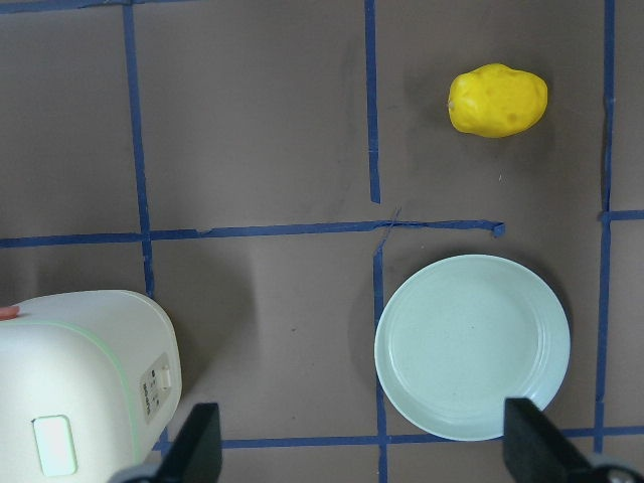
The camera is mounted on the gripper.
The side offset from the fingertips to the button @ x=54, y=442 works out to 20.3 cm to the left.
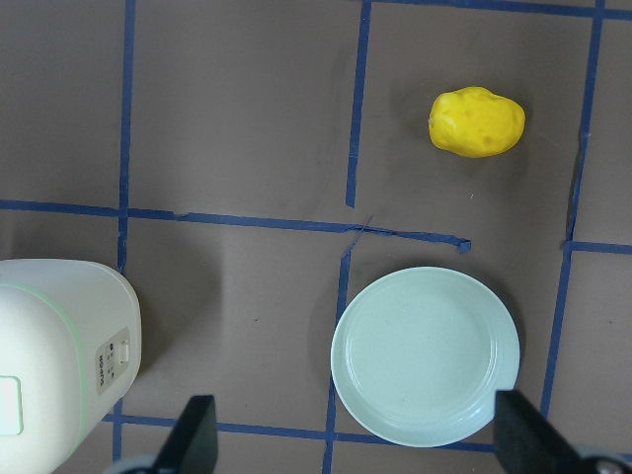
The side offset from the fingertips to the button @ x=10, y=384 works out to 23.5 cm to the left.
